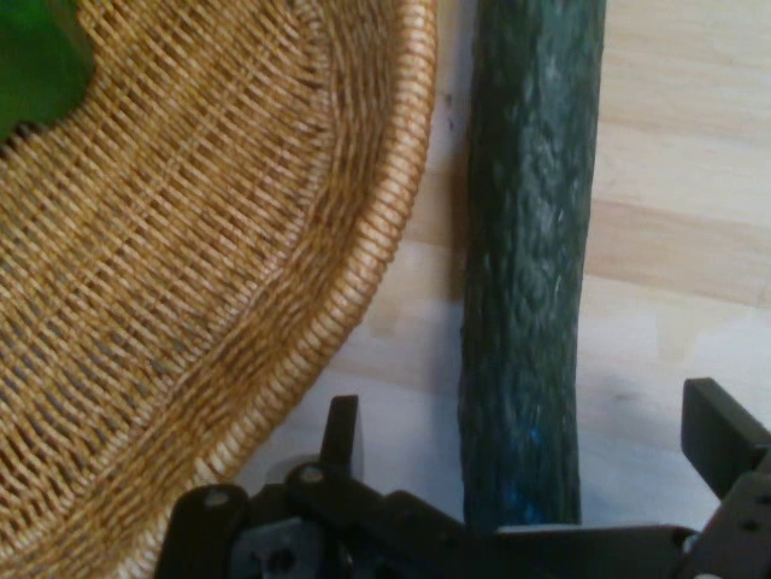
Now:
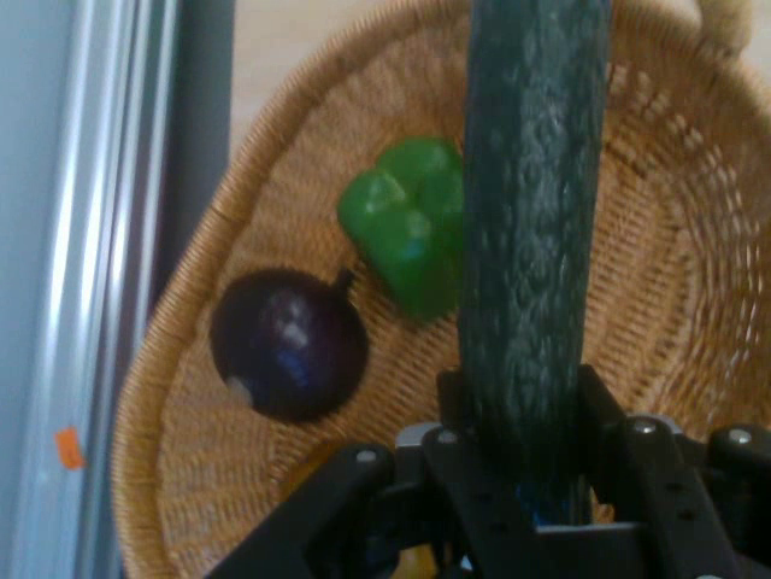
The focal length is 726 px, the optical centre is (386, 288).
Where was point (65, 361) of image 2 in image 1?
out of view
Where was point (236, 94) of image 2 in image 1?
out of view
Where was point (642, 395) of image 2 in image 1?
[224, 303]
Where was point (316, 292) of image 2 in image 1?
out of view
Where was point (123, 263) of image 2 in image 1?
out of view
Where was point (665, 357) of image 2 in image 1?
[263, 259]
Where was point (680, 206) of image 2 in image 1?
[325, 58]
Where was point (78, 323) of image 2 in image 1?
out of view
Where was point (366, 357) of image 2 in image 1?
out of view
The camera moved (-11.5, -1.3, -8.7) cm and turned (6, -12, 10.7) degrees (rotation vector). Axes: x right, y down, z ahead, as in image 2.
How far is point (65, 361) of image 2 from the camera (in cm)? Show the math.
In image 1: out of view, so can't triangulate
Depth: about 56.9 cm
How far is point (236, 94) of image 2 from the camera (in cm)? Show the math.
In image 1: out of view, so can't triangulate
Depth: about 43.8 cm
